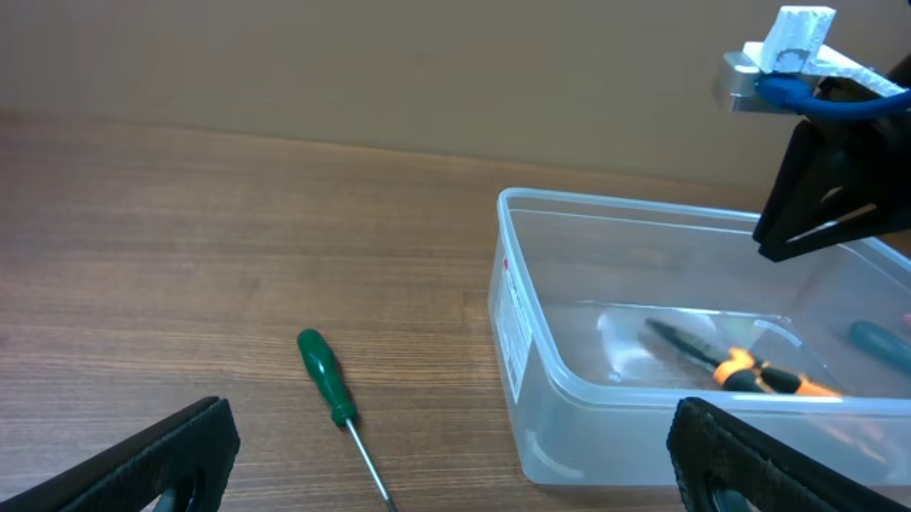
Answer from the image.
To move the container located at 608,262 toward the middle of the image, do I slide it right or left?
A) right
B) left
B) left
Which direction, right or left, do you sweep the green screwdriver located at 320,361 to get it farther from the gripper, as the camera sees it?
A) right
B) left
B) left
